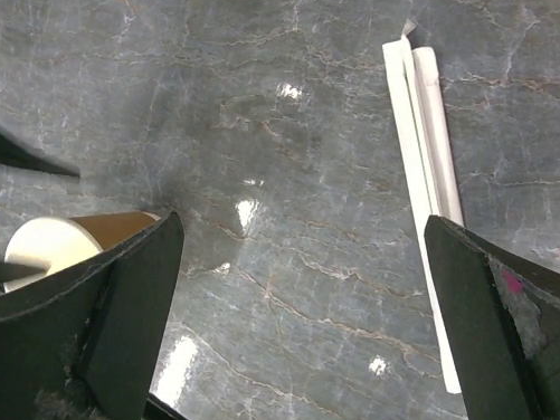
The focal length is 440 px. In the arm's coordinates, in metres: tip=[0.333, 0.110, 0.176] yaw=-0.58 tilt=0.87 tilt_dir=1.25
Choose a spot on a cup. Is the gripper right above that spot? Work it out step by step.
Cup: at (48, 239)
Spot straight below the gripper: (372, 188)
Gap right in the image ≈ -0.192 m
Gap up in the image ≈ -0.028 m
Image right, in the arm's axes = (cos(yaw), sin(yaw)) = (cos(-0.58), sin(-0.58)) = (0.836, -0.548)
Image up, in the arm's axes = (-sin(yaw), cos(yaw)) = (0.548, 0.836)
Move = gap right × image right + gap up × image up = -0.192 × (0.836, -0.548) + (-0.028) × (0.548, 0.836) = (-0.176, 0.082) m
Goal = tip + move = (0.333, 0.110) + (-0.176, 0.082) = (0.157, 0.192) m
Length of the move = √((-0.176)² + 0.082²) = 0.194 m
Lined up (within 0.02 m)? 0.194 ≥ 0.02, so no
